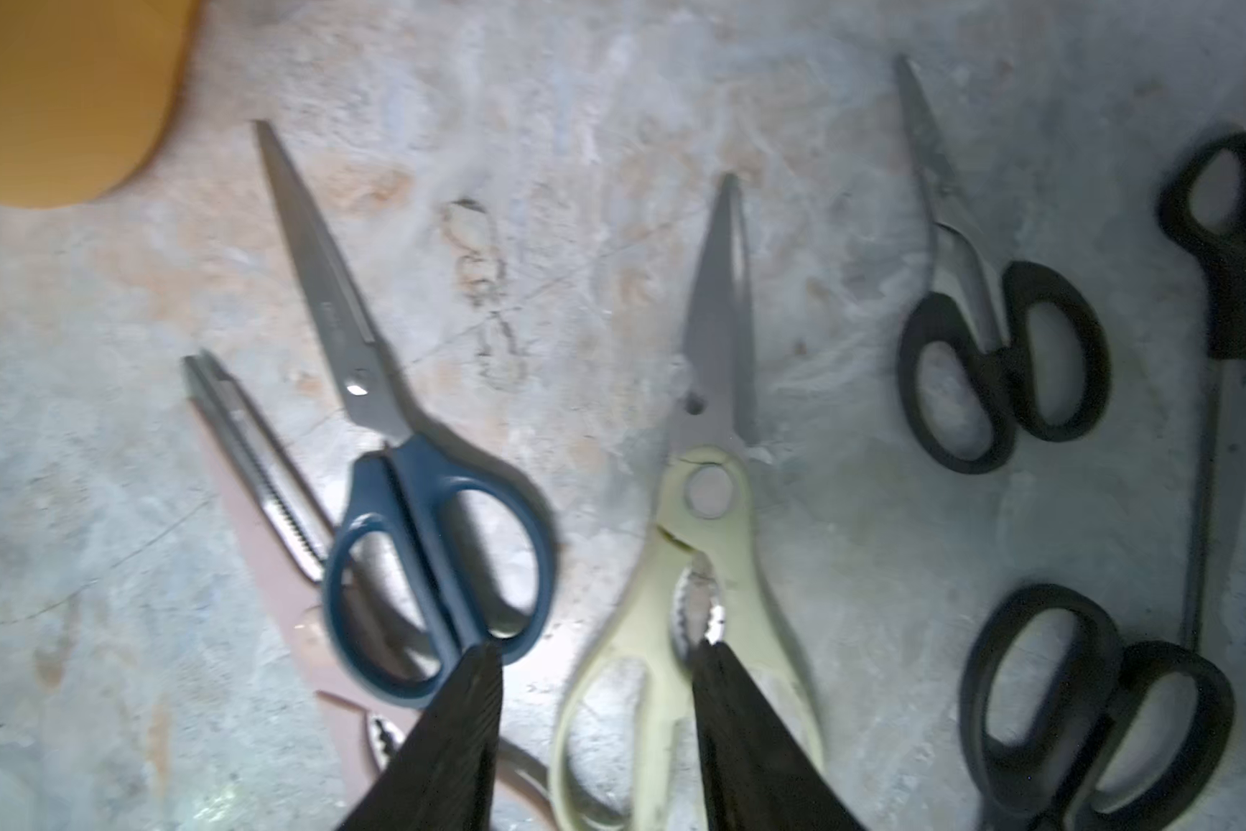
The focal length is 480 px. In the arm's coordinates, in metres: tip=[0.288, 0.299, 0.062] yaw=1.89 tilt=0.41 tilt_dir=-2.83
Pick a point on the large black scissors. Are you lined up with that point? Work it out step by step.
Large black scissors: pixel (1033, 778)
Where the gripper would land: (589, 555)
Error right in the picture: about 0.135 m
Error up in the picture: about -0.060 m
Picture right, in the arm's axes = (cos(yaw), sin(yaw)) = (cos(1.89), sin(1.89)) = (-0.314, 0.949)
Picture up, in the arm's axes = (-sin(yaw), cos(yaw)) = (-0.949, -0.314)
Move = error right * picture right + error up * picture up = 0.135 * (-0.314, 0.949) + (-0.060) * (-0.949, -0.314) = (0.015, 0.147) m
New position = tip + move = (0.288, 0.299) + (0.015, 0.147) = (0.303, 0.446) m
Length of the move = sqrt(0.015^2 + 0.147^2) = 0.148 m
Lined up (within 0.02 m)? 0.148 >= 0.02, so no
